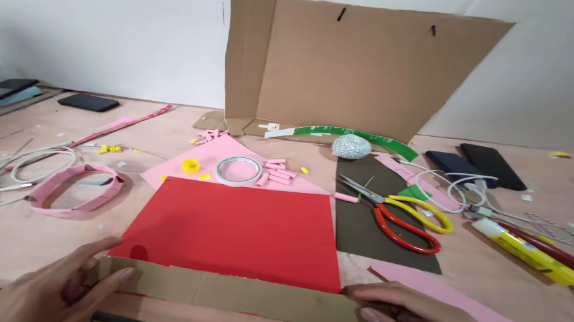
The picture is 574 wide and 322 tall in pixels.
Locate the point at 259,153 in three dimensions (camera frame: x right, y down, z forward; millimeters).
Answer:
(-63, -23, 454)

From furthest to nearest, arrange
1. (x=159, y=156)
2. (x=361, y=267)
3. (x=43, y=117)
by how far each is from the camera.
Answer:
(x=43, y=117), (x=159, y=156), (x=361, y=267)

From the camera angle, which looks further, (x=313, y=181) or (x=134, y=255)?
(x=313, y=181)

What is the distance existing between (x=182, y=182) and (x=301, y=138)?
1.013 ft

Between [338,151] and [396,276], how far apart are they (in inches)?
11.16

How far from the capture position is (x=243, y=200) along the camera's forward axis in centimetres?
34.5

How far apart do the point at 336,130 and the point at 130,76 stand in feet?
2.253

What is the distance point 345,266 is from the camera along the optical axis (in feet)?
0.987

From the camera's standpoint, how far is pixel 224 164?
405 mm

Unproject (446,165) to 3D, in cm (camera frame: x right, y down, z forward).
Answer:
(35.2, 1.0, 51.0)

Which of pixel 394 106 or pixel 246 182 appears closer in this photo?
pixel 246 182

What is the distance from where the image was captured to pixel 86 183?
0.319 m

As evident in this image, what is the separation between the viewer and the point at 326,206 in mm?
358

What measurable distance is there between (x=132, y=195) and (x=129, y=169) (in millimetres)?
81

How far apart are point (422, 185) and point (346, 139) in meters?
0.199

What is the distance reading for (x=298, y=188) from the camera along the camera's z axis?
1.260 feet

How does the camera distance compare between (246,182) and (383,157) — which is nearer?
(246,182)

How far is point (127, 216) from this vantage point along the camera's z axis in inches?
11.42

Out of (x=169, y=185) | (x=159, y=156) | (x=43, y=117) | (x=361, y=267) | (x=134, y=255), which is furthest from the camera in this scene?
(x=43, y=117)

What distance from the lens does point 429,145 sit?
605 millimetres

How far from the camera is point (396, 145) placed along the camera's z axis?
530 mm

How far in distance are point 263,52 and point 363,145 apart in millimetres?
345

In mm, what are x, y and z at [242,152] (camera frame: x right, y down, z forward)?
(-97, -25, 434)
